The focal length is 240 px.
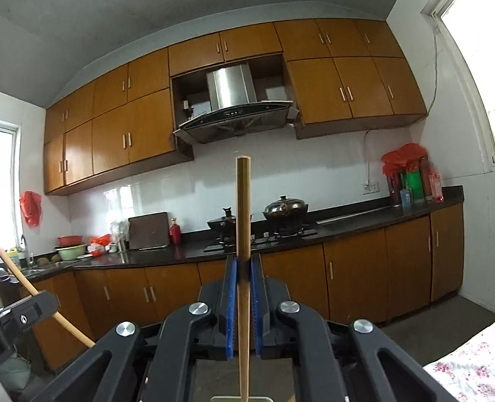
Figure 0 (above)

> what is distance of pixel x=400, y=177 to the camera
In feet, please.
5.4 feet from the camera.
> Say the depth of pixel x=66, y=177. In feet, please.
Roughly 5.7 feet from the viewpoint.
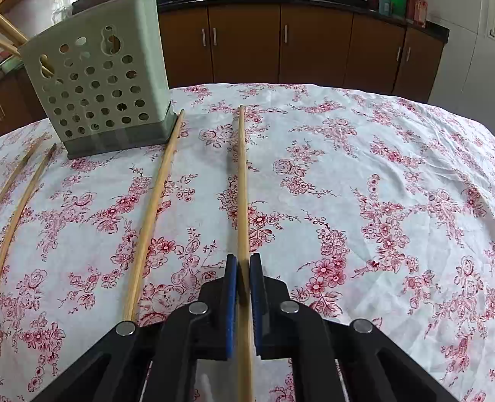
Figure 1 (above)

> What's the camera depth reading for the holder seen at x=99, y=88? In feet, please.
Roughly 0.5 feet from the viewpoint.
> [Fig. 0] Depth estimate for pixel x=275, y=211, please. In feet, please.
I'd estimate 5.0 feet.
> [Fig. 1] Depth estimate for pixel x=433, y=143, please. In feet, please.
Depth: 0.7 feet.
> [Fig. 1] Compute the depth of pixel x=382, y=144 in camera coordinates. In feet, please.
Its depth is about 0.7 feet.
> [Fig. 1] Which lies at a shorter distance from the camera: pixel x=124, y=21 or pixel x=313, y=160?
Pixel x=124, y=21 is in front.
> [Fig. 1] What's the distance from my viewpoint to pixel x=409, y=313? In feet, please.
0.3 feet.
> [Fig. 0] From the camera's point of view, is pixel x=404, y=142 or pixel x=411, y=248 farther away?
The farther one is pixel x=404, y=142.
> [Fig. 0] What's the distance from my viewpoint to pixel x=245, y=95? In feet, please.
I'd estimate 5.3 feet.
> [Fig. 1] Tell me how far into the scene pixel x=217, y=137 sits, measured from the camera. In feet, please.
That's 0.7 feet.
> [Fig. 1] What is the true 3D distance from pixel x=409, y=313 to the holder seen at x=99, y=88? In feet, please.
About 0.9 feet apart.
